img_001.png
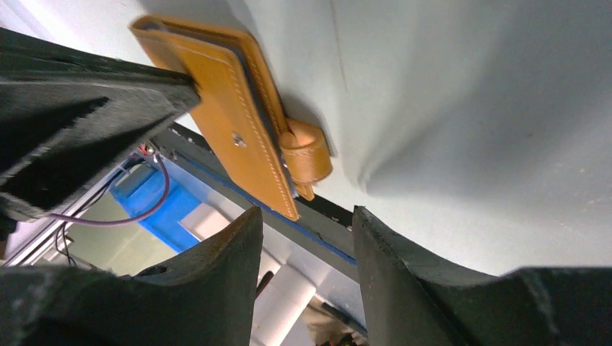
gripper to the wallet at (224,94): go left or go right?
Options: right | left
left
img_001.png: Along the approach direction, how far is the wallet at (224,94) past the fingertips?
0.9 inches
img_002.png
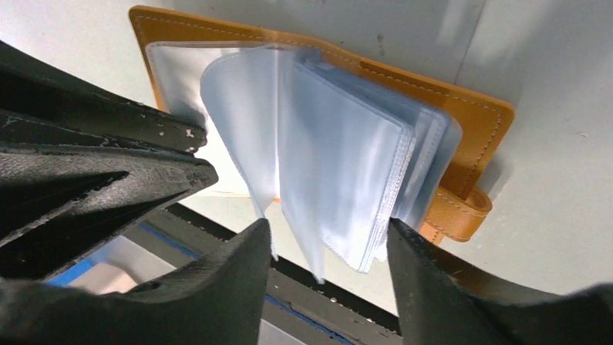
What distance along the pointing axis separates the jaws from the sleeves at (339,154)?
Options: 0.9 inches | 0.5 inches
0.5 inches
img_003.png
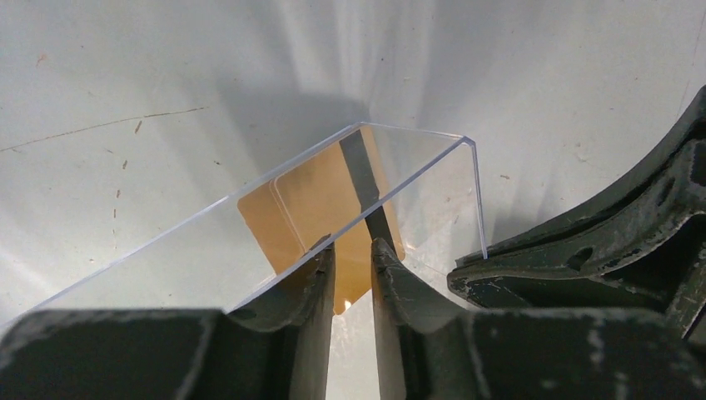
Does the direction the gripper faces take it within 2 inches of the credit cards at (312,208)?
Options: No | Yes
Yes
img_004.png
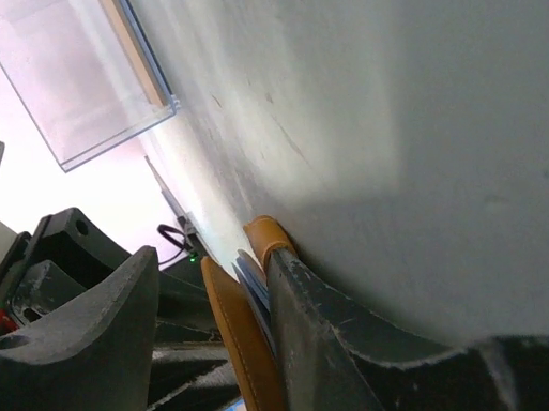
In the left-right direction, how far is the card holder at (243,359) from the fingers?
right: 0.4 inches
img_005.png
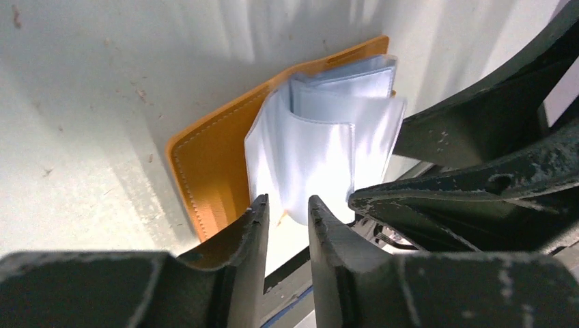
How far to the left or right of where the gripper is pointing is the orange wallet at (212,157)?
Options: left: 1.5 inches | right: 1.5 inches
left: 1.5 inches
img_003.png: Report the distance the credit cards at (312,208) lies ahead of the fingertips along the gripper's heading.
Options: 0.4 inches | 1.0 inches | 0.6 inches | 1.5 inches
1.5 inches
